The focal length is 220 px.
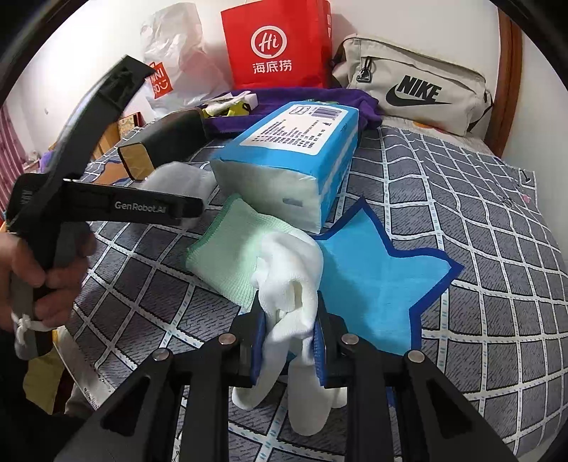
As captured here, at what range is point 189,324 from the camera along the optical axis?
12.5 cm

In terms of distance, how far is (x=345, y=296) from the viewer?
0.420ft

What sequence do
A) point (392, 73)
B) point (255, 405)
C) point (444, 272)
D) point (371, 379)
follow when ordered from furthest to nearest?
1. point (392, 73)
2. point (444, 272)
3. point (255, 405)
4. point (371, 379)

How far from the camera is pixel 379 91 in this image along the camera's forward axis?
332mm

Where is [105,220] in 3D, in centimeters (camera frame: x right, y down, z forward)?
(-10.1, -1.2, 8.9)

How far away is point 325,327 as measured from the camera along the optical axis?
85mm

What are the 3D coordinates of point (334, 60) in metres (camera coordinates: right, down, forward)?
(0.108, -0.432, 0.379)

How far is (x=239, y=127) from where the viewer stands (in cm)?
28.2

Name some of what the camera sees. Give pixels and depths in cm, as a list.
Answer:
- blue tissue pack (294,156): 13.8 cm
- white glove (290,294): 10.1 cm

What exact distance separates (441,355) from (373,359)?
70 mm

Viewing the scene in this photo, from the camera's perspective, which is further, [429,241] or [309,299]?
[429,241]

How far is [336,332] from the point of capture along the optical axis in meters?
0.084

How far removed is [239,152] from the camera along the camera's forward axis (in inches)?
5.87

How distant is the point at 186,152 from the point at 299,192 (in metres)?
0.222

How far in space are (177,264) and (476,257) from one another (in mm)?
245

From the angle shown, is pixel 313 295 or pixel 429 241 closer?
pixel 313 295

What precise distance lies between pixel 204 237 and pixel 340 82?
45.0cm

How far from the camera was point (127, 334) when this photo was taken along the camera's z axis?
0.117 meters
